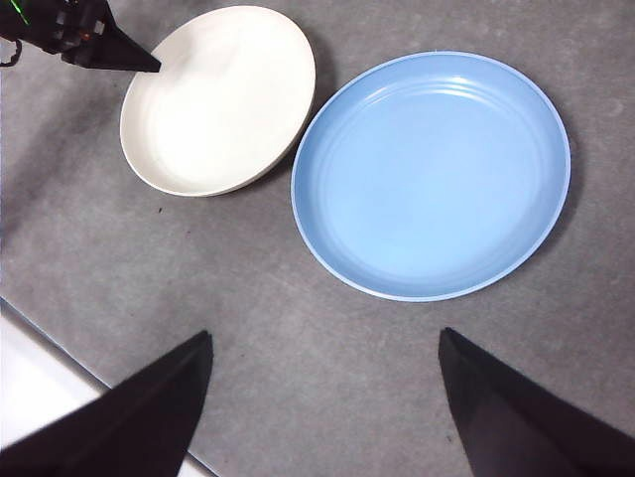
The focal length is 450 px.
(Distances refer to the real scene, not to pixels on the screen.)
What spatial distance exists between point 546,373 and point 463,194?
13.2 cm

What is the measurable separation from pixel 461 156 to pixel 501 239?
73 millimetres

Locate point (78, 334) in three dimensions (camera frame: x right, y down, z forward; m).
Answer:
(-0.223, 0.088, 0.408)

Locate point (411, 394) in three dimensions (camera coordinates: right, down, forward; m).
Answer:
(0.058, 0.107, 0.305)

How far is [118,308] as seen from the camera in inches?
15.88

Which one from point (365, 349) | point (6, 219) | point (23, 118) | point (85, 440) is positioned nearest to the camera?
point (85, 440)

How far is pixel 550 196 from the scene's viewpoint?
0.30 meters

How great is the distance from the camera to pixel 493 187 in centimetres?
32.5

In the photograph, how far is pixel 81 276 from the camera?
0.43 m

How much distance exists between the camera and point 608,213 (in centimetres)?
30.2

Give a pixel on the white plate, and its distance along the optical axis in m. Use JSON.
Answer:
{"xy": [213, 99], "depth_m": 0.440}

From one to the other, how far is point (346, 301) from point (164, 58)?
31.3cm

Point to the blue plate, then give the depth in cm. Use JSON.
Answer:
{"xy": [432, 174], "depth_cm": 34.4}

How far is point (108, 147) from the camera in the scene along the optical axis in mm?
475

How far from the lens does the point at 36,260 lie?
45.4 centimetres

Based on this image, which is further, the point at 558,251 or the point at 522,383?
the point at 558,251

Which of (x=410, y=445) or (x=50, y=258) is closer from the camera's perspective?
(x=410, y=445)

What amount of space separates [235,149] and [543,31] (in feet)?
0.90

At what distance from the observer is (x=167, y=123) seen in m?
0.45
